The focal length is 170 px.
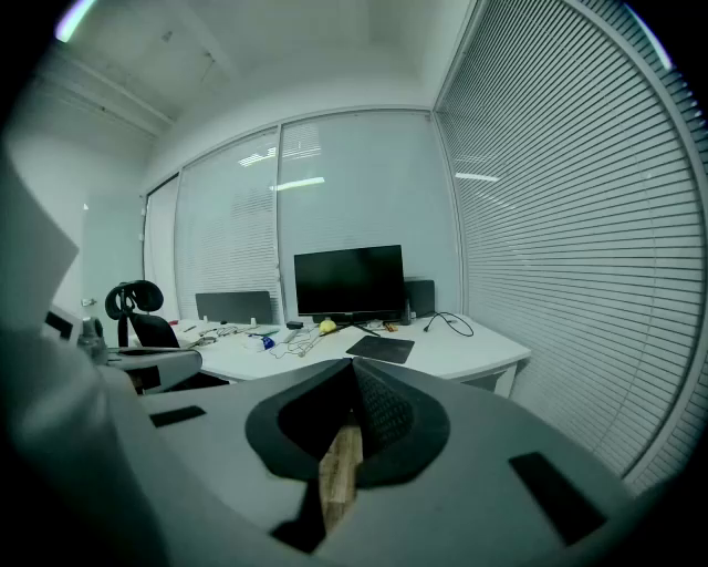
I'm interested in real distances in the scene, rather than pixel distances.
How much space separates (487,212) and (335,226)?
915 millimetres

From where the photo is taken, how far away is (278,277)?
3.477 ft

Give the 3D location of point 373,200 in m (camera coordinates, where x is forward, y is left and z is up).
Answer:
(1.044, -0.120, 0.524)

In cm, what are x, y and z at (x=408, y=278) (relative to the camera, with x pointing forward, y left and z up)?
(105.7, -34.9, 0.9)

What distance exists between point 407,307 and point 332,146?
1241 mm

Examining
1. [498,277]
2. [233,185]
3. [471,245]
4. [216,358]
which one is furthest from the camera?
[233,185]

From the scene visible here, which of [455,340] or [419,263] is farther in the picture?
[419,263]

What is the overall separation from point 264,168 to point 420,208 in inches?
47.84

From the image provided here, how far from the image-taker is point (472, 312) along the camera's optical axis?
0.95 meters

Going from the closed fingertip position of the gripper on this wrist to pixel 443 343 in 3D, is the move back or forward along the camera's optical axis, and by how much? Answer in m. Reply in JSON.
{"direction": "forward", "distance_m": 0.557}

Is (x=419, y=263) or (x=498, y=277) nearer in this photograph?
(x=498, y=277)

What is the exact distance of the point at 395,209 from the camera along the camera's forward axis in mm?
1041

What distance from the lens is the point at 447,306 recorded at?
3.446ft

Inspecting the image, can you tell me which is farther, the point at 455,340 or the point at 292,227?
the point at 292,227

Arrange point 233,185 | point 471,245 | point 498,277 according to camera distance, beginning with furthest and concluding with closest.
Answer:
1. point 233,185
2. point 471,245
3. point 498,277

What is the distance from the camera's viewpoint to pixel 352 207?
1.05 meters

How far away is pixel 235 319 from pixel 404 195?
1.50 metres

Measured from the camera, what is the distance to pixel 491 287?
77.1 centimetres

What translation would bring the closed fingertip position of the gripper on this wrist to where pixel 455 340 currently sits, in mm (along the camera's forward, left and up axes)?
(566, -464, -225)

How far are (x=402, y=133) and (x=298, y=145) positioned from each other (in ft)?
2.65

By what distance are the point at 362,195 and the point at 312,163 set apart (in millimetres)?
456

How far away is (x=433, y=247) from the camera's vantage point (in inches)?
40.95

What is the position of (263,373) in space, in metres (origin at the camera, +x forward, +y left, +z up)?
(0.516, 0.332, -0.342)

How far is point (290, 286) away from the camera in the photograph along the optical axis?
3.573ft

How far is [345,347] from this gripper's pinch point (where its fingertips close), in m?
0.66

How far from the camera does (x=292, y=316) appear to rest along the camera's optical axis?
43.09 inches

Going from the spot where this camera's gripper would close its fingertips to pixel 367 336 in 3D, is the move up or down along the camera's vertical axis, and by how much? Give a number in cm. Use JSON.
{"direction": "down", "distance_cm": 23.3}
